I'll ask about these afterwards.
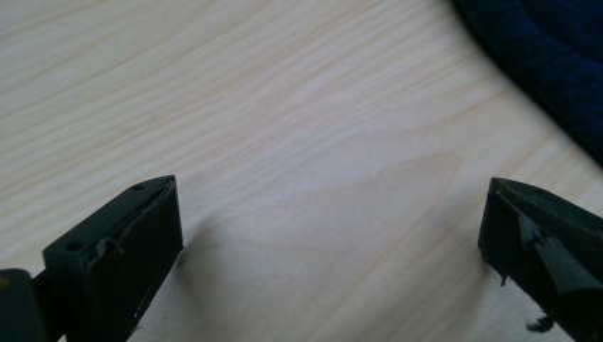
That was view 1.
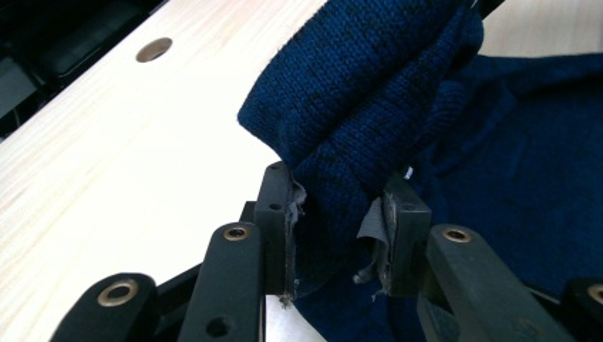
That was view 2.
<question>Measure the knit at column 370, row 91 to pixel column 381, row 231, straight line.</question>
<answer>4.0 cm</answer>
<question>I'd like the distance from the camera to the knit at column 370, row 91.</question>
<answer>8.4 cm</answer>
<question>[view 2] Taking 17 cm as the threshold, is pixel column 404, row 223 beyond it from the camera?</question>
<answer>nope</answer>
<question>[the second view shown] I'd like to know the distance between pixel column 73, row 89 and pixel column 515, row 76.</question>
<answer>47.5 cm</answer>
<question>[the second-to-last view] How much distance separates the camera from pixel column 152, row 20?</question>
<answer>15.5 cm</answer>
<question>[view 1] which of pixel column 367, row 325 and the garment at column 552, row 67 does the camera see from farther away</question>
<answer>the garment at column 552, row 67</answer>
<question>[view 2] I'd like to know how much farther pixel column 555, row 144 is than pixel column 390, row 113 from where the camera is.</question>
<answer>9.3 cm</answer>
